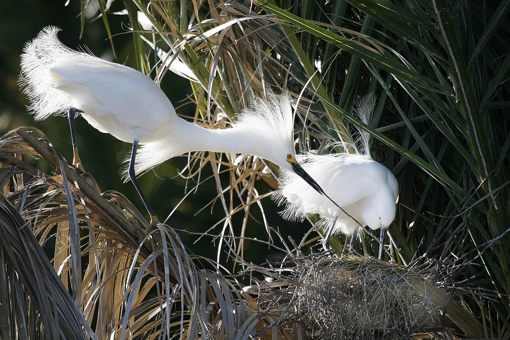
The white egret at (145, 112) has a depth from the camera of 113.4 centimeters.
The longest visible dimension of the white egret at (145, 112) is 57.0 centimeters.
